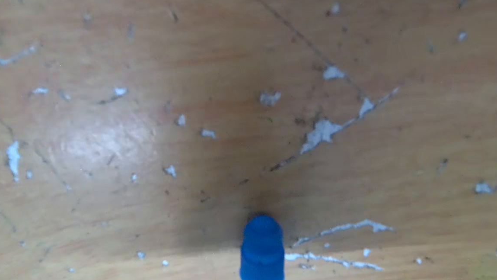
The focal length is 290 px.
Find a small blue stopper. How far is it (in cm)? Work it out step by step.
Pixel: (263, 248)
Endpoints: (241, 253), (284, 253)
Size in the image = 284 - 241 = 43 px
True size ≈ 1.4 cm
Distance from the camera = focal length · true size / size in the image = 290 · 1.4 / 43 = 9.4 cm
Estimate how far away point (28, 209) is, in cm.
10.2
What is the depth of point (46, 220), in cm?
10.3
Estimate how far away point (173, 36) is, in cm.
7.7
